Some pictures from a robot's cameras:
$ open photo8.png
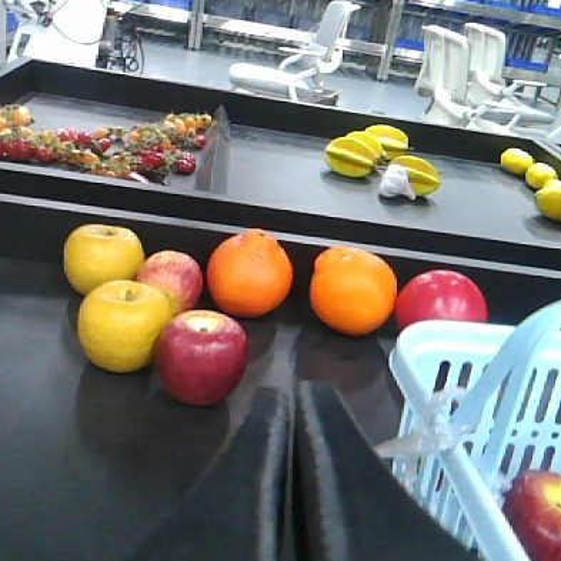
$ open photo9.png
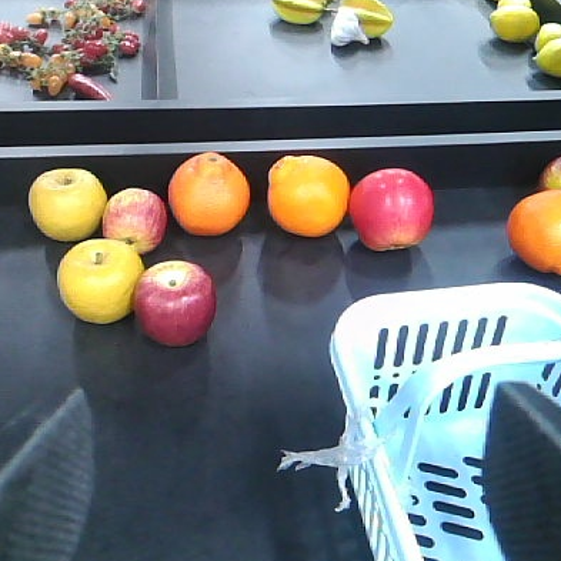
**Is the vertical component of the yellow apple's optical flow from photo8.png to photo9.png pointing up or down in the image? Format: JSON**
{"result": "up"}

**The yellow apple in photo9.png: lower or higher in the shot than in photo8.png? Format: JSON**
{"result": "higher"}

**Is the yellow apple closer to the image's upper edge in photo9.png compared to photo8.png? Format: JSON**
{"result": "yes"}

